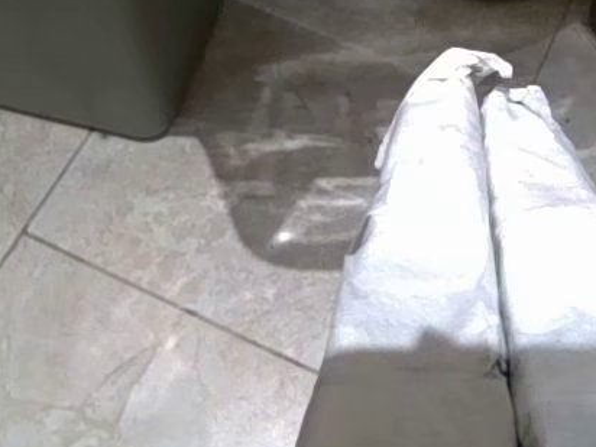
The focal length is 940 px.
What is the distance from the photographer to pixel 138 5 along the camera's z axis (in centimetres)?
66.9

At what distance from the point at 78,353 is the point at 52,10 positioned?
281 mm

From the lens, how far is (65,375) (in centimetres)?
78.7

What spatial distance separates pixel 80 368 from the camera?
78.8 centimetres

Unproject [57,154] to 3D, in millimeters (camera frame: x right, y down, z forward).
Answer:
(-212, -63, 862)

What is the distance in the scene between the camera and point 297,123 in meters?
0.864

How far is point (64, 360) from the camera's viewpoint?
79.1cm

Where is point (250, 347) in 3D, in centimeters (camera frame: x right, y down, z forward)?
(-3.7, 10.0, 78.9)

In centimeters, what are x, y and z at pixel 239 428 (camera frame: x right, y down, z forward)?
(-4.5, 16.0, 76.5)

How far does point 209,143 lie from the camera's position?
0.861m

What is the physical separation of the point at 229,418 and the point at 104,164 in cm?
25.3

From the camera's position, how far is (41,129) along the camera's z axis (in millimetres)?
870

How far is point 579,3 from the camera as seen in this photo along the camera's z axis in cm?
90.3

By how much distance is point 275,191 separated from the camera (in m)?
0.840
